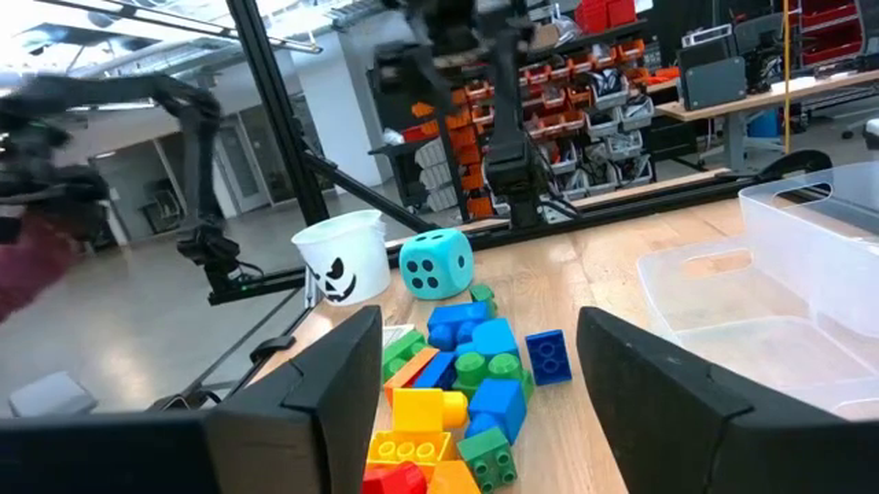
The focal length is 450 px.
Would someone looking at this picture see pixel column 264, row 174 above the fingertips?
Yes
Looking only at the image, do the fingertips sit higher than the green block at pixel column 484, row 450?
Yes
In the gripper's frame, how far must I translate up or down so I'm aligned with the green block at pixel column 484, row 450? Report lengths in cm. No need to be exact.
Down by 18 cm
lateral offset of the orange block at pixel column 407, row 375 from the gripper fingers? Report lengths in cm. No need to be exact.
Left by 4 cm
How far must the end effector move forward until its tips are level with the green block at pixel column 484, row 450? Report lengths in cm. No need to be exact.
About 14 cm
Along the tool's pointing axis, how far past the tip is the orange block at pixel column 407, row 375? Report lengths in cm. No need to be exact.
About 24 cm
